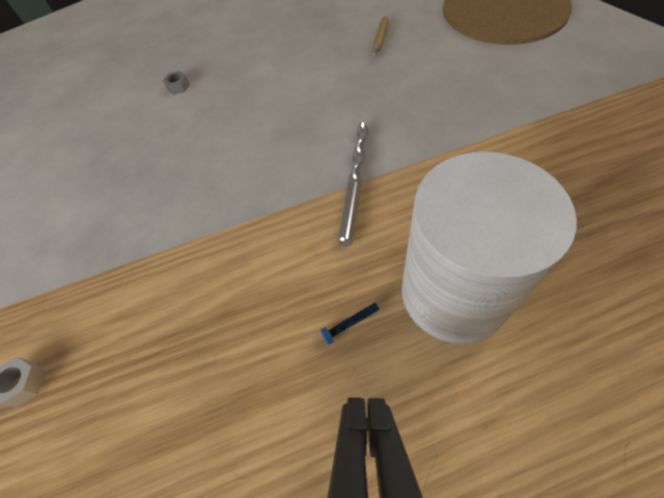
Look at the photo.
Forward distance along the gripper's pointing direction, fingertips to the nut seen at x=25, y=385? I'd say 3.8cm.
From the tips of the fingers, how far forward along the approach axis is the drill bit seen at x=353, y=190? That'd be 10.4cm.
Compared with the jaws, is the cylinder seen at x=481, y=243 on the left or the right? I'd say right.
I need the offset from my fingertips to the bolt seen at x=348, y=323 along my own left/right, up/down and forward/back axes. The fingertips need to go 0.6cm left, 1.1cm up and 5.3cm forward.
offset fingertips→the nut seen at x=176, y=82, gripper frame, all three axes The move is 13.7cm left, 14.9cm up and 18.9cm forward.
